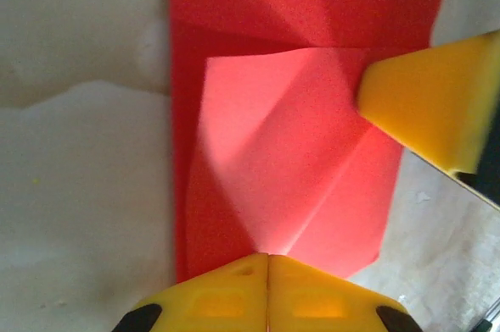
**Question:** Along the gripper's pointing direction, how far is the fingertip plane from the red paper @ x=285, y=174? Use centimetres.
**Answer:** 1.3

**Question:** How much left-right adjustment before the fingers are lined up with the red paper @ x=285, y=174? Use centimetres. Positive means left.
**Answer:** -0.5

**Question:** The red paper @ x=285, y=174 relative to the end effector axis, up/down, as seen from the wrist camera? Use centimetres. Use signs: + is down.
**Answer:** -2.4

